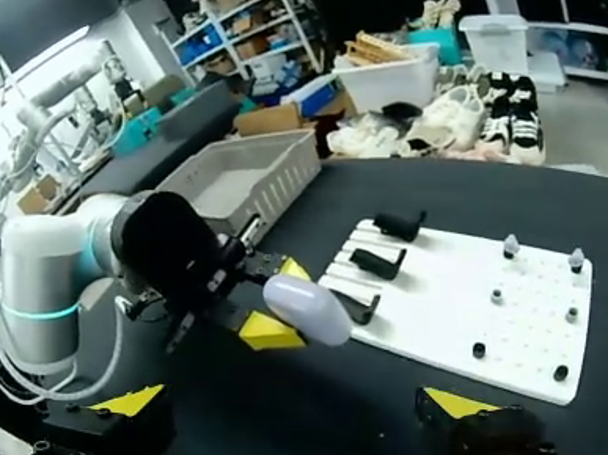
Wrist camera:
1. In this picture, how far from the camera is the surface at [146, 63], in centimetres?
The camera is 420 centimetres from the surface at [146, 63].
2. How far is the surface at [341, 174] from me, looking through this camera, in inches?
Somewhere near 23 inches.
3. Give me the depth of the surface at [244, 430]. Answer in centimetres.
28 centimetres or so.
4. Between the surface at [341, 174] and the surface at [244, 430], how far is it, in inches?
About 17 inches, straight-line.
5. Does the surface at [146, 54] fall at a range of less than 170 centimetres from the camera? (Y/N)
N.
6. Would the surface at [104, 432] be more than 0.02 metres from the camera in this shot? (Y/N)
Y.
